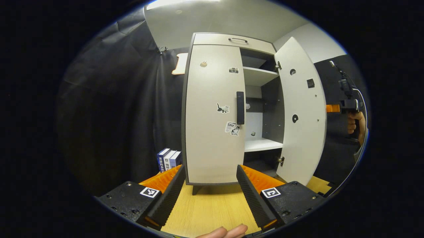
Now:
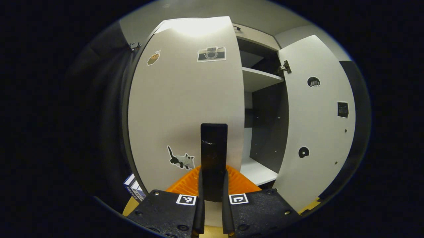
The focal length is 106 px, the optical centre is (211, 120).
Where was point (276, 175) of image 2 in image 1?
[282, 144]
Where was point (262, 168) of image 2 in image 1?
[271, 142]
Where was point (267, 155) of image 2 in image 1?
[274, 130]
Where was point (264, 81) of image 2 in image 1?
[266, 77]
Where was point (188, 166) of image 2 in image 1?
[225, 110]
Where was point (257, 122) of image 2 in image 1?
[265, 108]
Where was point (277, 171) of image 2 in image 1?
[282, 140]
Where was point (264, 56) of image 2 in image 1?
[266, 59]
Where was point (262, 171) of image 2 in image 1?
[271, 142]
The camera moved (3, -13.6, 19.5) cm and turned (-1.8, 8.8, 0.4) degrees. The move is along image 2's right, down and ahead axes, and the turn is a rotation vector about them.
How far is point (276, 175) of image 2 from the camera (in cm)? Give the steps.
Same point in image 1: (282, 144)
Lens distortion: too large to triangulate
Depth ≈ 32.6 cm
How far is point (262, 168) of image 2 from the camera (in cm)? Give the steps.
Same point in image 1: (271, 142)
Lens distortion: too large to triangulate
Depth ≈ 42.6 cm
